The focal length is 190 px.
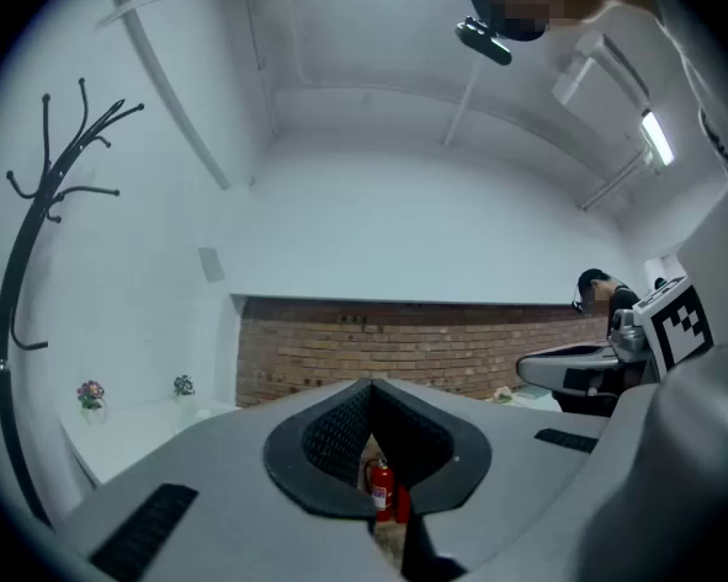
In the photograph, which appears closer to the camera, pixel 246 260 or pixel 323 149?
pixel 246 260

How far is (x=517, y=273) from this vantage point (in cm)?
118.0

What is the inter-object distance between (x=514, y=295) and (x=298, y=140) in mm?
2349

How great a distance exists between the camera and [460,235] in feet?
4.061

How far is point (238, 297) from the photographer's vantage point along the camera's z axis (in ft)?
3.821

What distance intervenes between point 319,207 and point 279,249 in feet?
1.383

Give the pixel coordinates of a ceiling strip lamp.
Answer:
(658, 139)

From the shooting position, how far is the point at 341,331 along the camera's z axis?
119.7 centimetres

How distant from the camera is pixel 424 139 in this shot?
5.130ft

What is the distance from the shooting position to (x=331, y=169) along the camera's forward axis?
1.380 m

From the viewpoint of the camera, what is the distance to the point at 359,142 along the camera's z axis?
4.926 ft

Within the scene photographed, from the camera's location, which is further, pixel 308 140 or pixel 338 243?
pixel 308 140

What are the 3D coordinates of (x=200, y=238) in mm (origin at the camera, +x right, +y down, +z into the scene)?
(-1030, -329, 931)

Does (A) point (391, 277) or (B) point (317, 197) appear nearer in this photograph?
(A) point (391, 277)

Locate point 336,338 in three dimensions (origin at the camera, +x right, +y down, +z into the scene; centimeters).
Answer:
(-17.5, 31.2, 118.3)

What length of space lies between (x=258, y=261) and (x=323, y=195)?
0.681 metres

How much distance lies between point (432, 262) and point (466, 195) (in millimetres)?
775

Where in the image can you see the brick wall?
[423, 345]

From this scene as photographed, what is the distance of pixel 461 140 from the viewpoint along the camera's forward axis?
1.502 meters
